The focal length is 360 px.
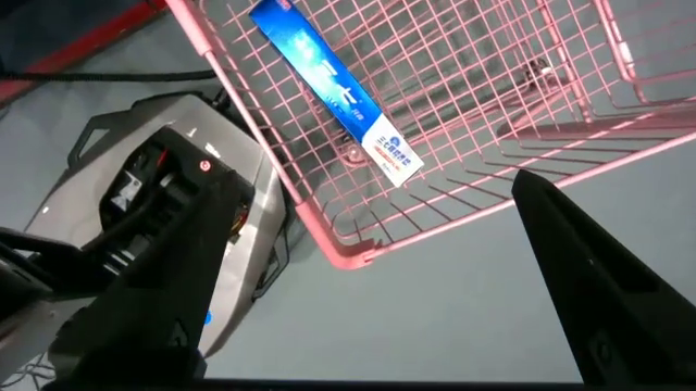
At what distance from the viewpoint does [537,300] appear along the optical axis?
109.6cm

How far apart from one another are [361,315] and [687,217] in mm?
1002

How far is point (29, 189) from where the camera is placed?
3.872 feet

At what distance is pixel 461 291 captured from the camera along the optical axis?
110.0 cm

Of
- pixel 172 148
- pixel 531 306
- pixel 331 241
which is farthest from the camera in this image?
pixel 531 306

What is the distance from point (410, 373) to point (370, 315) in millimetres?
265

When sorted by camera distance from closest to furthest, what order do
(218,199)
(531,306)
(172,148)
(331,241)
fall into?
(218,199) < (331,241) < (172,148) < (531,306)

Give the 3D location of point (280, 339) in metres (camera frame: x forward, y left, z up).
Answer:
(1.188, 0.202, -0.461)

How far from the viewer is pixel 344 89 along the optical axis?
0.38 m

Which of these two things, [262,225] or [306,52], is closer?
[306,52]

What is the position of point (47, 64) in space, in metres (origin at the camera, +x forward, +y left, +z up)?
(0.990, 0.810, 0.380)

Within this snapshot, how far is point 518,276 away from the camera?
107.5 centimetres

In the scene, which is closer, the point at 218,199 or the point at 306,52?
the point at 218,199

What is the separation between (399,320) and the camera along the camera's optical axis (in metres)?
1.14

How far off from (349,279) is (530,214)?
1.01m

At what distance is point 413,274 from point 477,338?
318mm

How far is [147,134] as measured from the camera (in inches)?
32.69

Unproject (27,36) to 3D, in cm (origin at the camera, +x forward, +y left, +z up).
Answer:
(95.1, 82.7, 44.0)

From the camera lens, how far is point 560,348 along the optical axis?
114.3cm

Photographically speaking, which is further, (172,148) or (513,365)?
(513,365)

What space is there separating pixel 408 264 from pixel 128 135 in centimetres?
81.7

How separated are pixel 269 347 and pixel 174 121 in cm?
78.9

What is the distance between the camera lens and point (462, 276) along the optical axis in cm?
108.4
